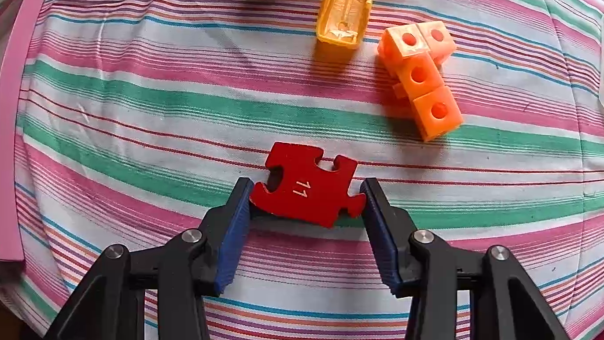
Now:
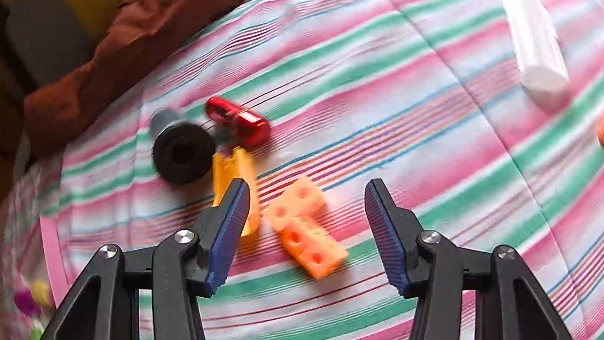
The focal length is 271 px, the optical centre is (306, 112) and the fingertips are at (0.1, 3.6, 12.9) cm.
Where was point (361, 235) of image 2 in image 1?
[467, 117]
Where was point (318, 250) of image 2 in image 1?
[444, 101]
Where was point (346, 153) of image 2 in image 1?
[470, 34]
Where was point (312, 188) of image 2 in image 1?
[447, 37]
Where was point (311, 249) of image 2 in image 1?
[436, 95]
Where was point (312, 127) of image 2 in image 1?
out of view
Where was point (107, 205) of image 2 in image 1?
out of view
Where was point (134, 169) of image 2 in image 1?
out of view
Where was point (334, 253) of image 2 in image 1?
[458, 113]
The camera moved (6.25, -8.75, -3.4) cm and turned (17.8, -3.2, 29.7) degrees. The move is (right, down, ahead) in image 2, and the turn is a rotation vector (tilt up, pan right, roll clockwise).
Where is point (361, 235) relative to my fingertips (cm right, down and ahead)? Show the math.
Match in image 1: (467, 117)
Lens distortion: too large to triangulate
Depth ~ 16.6 cm
Right of the camera ~ 3.6 cm
Down from the camera ~ 8.3 cm
Offset = (right, down, depth) - fingertips = (3.6, 8.3, 16.6) - (0.1, 3.6, 12.9) = (3.5, 4.7, 3.7) cm
Is that point where the fingertips would close? no
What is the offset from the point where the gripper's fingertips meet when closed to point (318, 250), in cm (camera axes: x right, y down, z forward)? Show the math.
Match in image 1: (444, 101)
Lens distortion: significant, but it mostly cancels in the depth
With the camera's turn undone = (444, 101) rotated by (-17.8, 3.2, -29.7) degrees = (459, 110)
Disparity in x = 459 - 318 = 141 px
Pixels from centre = 459 - 306 = 153 px
Depth = (focal length * move right - pixels from centre * move ahead) / disparity = (271 * 6.25 - 153 * (-3.4)) / 141 = (1693.75 - (-520.2)) / 141 = 2213.95 / 141 = 15.7 cm
Right of the camera ~ 0.7 cm
Down from the camera ~ 8.9 cm
Offset = (right, down, depth) - fingertips = (0.7, 8.9, 15.7) - (0.1, 3.6, 12.9) = (0.6, 5.3, 2.8) cm
Is that point where the fingertips would close? no
